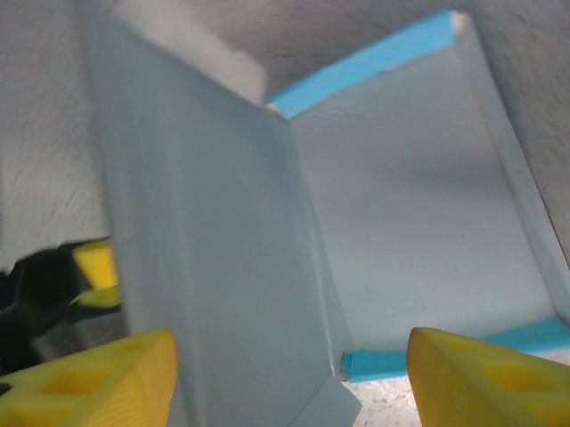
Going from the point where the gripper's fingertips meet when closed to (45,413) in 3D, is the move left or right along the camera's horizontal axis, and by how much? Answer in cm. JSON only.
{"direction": "left", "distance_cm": 4.3}

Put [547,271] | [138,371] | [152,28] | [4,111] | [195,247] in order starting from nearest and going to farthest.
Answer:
[138,371]
[195,247]
[547,271]
[152,28]
[4,111]

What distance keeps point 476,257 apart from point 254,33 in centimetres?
24.3

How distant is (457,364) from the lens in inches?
2.71

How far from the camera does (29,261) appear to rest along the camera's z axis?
17.3 centimetres

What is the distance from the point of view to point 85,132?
0.366 m

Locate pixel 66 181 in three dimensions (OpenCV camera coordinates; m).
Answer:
(-0.239, -0.039, 0.375)

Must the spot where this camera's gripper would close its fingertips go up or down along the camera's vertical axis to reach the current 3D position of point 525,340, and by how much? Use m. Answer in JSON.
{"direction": "down", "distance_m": 0.038}

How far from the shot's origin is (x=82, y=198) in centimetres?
36.5

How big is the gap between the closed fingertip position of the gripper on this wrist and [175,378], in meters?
0.033

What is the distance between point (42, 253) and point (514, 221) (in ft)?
0.891

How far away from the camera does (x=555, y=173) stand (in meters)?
0.206

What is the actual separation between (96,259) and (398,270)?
7.38 inches

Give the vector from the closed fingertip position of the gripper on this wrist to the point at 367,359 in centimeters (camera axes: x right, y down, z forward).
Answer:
(5.4, 6.2, 14.3)

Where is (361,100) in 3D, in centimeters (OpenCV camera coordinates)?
(5.4, -8.5, 25.3)

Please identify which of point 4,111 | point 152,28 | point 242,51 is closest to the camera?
point 242,51

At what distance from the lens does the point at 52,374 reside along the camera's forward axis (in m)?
0.068

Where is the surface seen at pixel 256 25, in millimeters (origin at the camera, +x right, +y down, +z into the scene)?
(-25, -160, 289)

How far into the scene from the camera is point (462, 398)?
0.065 meters

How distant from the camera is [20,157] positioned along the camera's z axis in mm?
408

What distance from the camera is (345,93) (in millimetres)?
258

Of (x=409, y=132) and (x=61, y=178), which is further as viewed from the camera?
(x=61, y=178)

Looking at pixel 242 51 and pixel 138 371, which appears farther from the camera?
pixel 242 51

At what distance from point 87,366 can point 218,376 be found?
0.076m

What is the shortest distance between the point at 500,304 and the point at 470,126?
0.115m

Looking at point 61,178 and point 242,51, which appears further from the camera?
point 61,178

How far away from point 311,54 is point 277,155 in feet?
0.289
